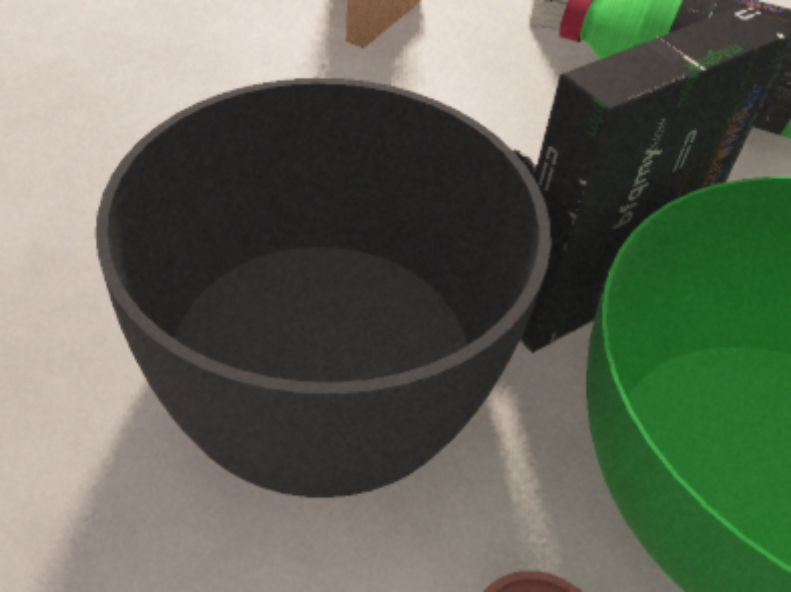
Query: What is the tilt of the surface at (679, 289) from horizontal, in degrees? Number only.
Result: 69
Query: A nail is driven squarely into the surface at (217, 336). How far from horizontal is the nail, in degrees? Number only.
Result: 90
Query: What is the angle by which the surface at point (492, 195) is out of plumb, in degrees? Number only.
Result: 4
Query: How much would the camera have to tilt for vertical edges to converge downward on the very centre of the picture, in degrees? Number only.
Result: 42
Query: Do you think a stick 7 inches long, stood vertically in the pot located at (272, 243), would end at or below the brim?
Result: No
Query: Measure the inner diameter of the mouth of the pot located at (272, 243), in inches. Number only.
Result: 6
